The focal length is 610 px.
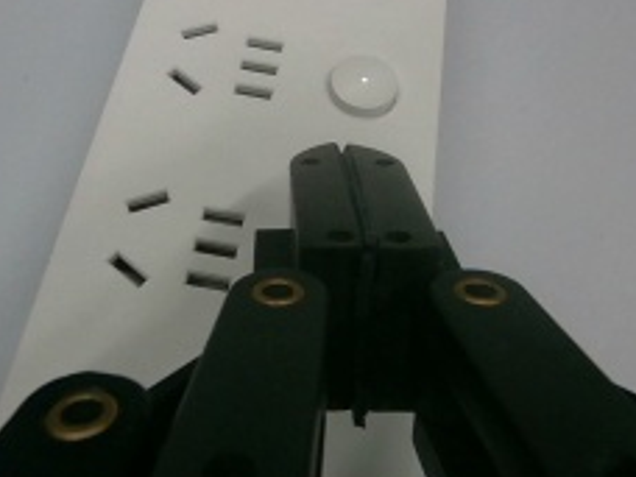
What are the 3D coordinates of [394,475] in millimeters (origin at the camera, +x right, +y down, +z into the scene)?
(11, 33, 85)

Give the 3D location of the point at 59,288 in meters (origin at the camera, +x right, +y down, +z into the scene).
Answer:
(-0.045, 0.009, 0.104)

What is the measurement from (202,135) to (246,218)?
2.1 centimetres

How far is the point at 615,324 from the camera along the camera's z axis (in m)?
0.146

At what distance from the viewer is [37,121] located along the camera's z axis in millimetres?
149

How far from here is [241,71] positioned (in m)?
0.128

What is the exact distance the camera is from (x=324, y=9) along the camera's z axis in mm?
137

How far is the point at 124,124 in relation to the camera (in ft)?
0.392

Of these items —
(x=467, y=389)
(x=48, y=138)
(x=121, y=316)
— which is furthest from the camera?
(x=48, y=138)

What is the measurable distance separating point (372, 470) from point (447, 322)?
27mm

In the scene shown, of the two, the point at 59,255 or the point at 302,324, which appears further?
the point at 59,255

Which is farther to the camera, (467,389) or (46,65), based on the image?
(46,65)

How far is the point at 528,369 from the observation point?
0.212 ft

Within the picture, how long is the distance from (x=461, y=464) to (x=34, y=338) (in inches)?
2.81

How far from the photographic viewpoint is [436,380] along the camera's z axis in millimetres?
76

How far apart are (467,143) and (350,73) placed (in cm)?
4.9

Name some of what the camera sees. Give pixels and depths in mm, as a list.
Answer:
- power strip (266, 101): 125 mm
- round switch button (364, 82): 128 mm

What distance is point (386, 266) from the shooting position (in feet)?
0.263
